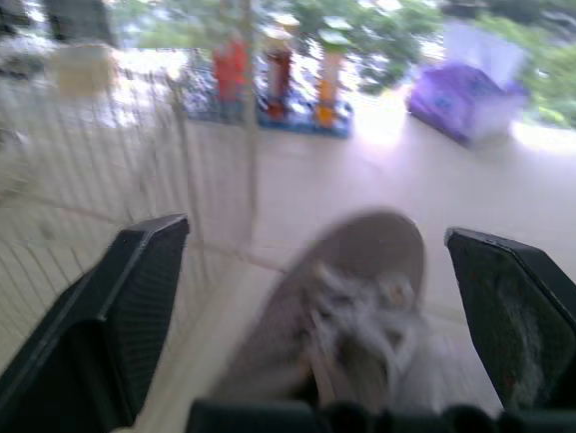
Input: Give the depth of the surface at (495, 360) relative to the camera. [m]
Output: 0.08
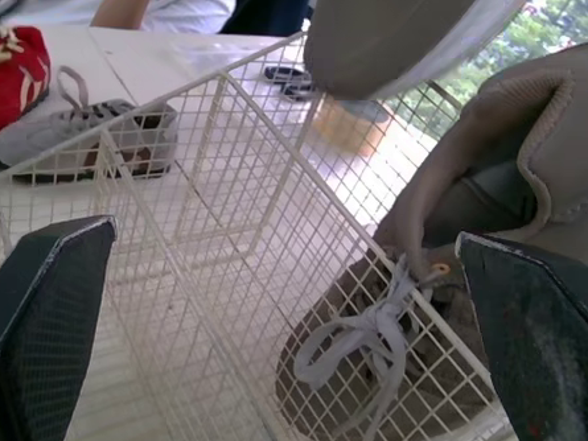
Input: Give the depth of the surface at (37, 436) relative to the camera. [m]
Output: 0.06
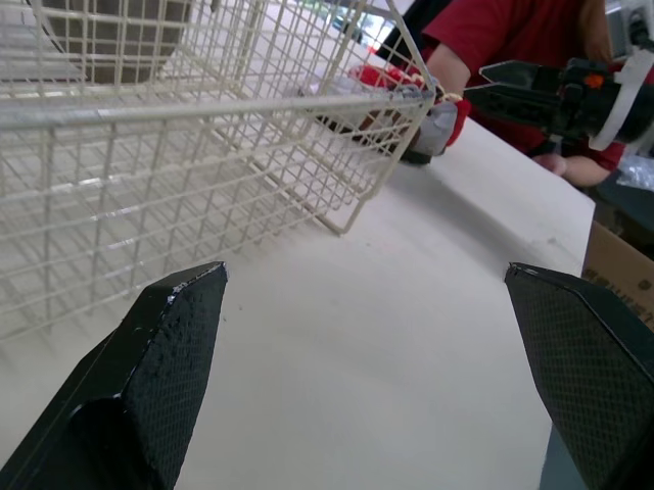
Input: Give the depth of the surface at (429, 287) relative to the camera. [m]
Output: 0.27
